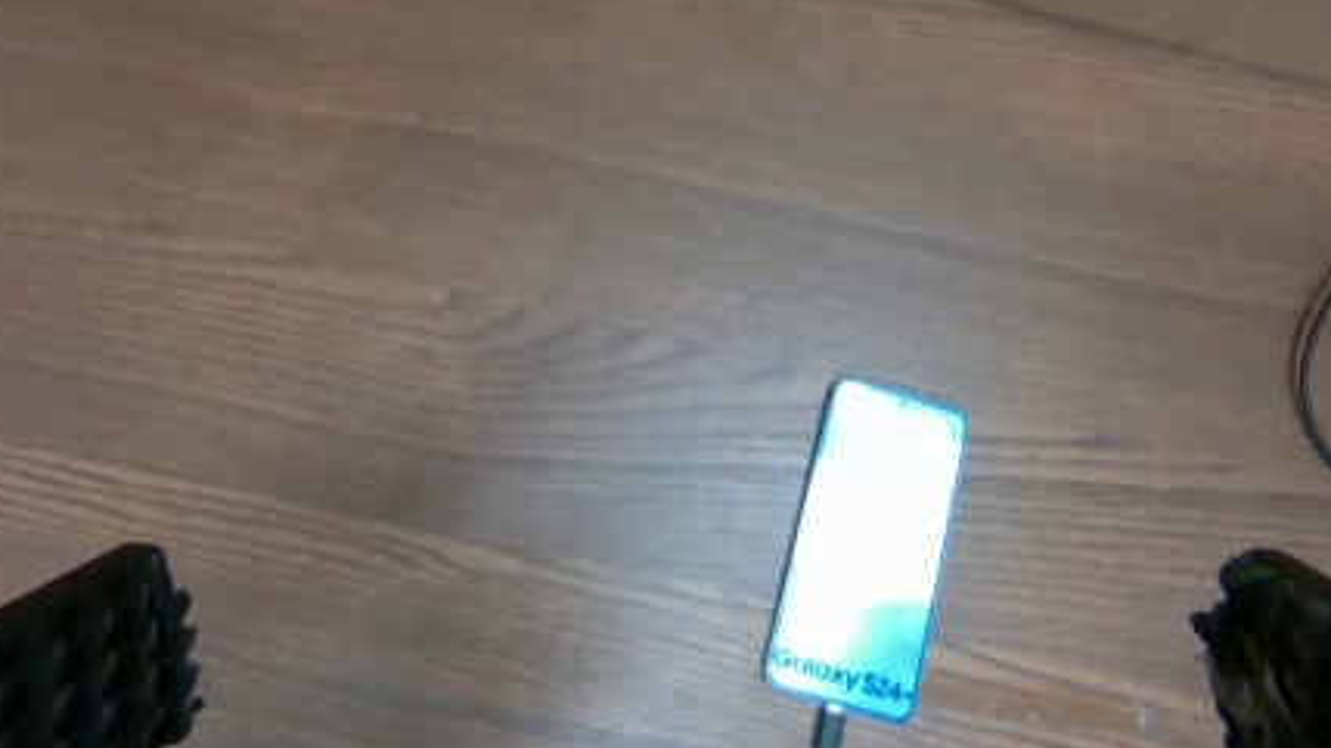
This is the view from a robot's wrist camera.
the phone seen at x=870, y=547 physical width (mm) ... 78
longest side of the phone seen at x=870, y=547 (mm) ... 157
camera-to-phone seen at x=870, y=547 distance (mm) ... 509
